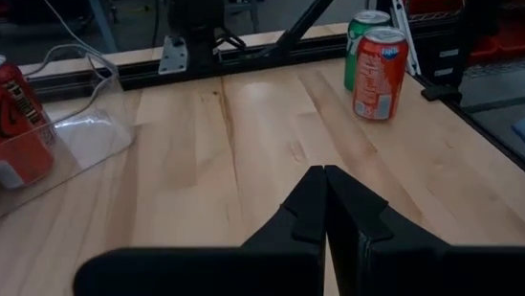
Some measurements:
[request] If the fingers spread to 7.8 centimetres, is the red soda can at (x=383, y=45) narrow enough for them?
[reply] yes
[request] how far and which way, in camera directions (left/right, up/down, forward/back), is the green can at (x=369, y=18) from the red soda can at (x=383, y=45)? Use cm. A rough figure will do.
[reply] left: 0 / up: 5 / forward: 6
